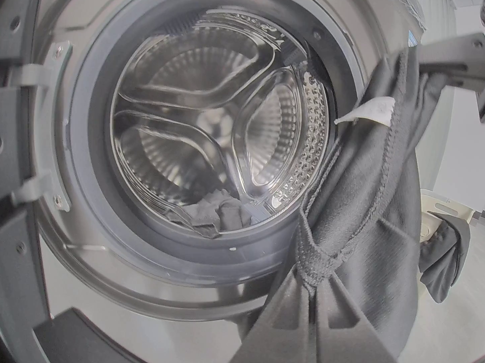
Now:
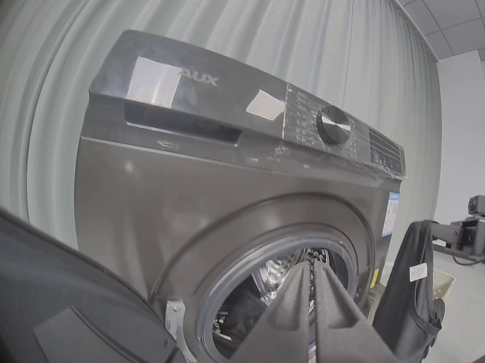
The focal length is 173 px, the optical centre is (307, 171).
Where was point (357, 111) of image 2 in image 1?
hidden
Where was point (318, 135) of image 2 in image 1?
out of view
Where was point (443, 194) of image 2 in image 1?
[451, 144]
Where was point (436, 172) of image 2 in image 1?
[445, 119]
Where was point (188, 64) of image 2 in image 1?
out of view
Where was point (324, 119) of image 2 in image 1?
out of view
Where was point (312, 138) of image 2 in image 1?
out of view
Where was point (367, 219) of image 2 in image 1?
[383, 32]
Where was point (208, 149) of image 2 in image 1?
out of view
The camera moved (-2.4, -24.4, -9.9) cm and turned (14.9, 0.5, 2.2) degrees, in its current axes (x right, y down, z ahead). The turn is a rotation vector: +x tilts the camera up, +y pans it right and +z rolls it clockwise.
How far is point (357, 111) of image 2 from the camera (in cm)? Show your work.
In image 1: hidden, so can't triangulate
Depth ≈ 103.6 cm
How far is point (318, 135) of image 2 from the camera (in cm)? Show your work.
In image 1: out of view, so can't triangulate
Depth ≈ 23.5 cm
